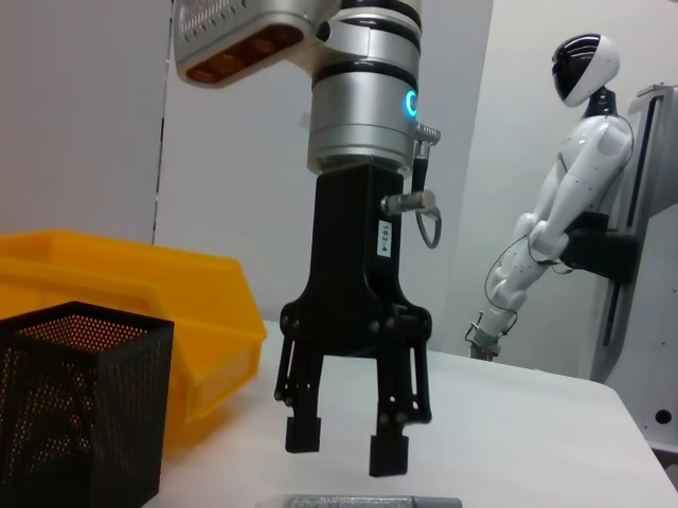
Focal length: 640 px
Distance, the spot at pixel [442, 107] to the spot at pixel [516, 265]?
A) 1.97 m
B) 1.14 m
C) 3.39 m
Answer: B
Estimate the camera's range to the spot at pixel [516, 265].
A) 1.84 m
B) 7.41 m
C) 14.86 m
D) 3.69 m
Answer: A
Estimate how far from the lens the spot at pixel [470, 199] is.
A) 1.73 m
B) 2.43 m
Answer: B
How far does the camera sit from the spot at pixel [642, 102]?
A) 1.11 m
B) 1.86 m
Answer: B
